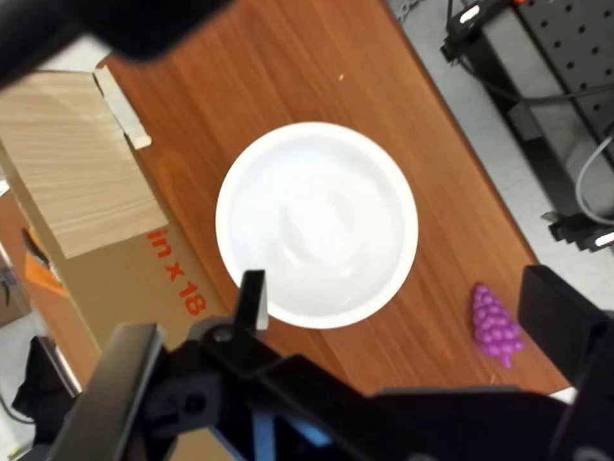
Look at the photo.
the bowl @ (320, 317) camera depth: 0.517 meters
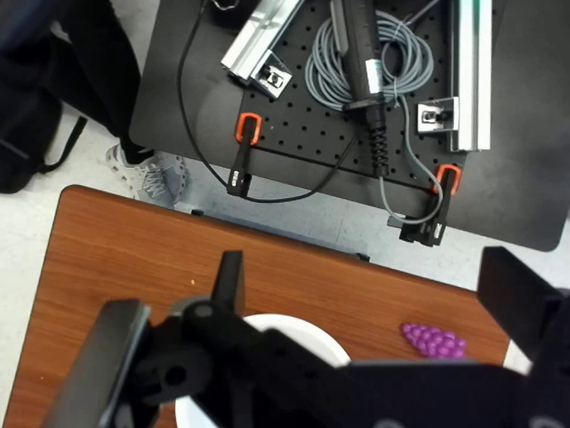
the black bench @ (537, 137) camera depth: 0.593 meters
